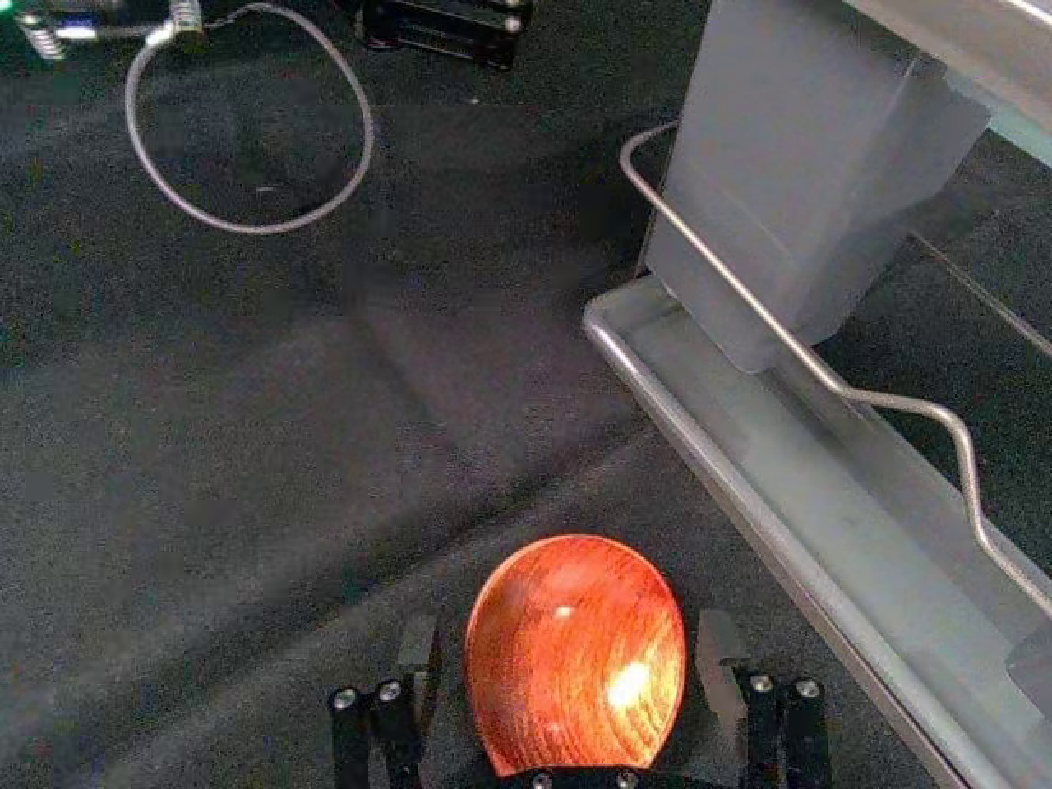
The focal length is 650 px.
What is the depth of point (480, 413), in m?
0.248
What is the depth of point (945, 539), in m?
0.216
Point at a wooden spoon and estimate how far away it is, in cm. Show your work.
Position in the image: (576, 628)
Edge pixels: (465, 661), (684, 646)
Span in pixels = sqrt((684 - 465)^2 + (661 - 646)^2) = 220 px
True span ≈ 6.1 cm
Depth = focal length * true span / span in pixels = 650 * 6.1 / 220 = 18.0 cm
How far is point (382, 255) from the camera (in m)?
0.290
